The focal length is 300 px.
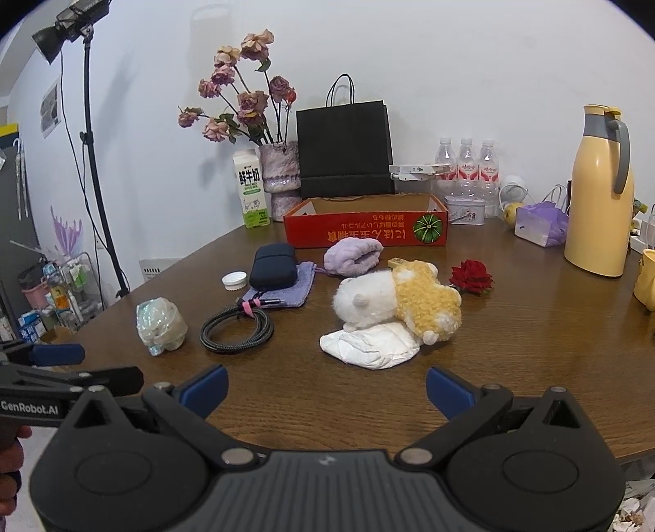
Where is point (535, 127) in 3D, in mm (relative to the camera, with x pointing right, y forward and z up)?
(594, 623, 479)

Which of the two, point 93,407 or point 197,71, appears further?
point 197,71

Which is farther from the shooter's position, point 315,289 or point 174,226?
point 174,226

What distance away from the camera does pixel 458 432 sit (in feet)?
0.21

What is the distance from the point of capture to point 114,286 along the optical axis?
4.886ft

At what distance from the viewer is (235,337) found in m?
0.35

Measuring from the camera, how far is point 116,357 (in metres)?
0.33

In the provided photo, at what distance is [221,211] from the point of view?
41.88 inches

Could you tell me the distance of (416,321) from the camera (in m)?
0.28

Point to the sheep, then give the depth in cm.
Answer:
[397,301], 30.7 cm

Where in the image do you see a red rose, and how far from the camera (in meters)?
[472, 276], 0.377 meters

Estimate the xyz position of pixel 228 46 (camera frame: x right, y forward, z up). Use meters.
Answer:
(-0.266, 0.575, 0.660)

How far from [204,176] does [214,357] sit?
0.93m

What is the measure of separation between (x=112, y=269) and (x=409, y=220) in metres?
1.65

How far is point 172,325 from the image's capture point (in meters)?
0.32

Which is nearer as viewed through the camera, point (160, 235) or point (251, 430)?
point (251, 430)

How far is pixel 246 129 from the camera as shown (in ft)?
2.64

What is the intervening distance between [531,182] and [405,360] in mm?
774

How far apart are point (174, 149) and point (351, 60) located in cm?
75.3
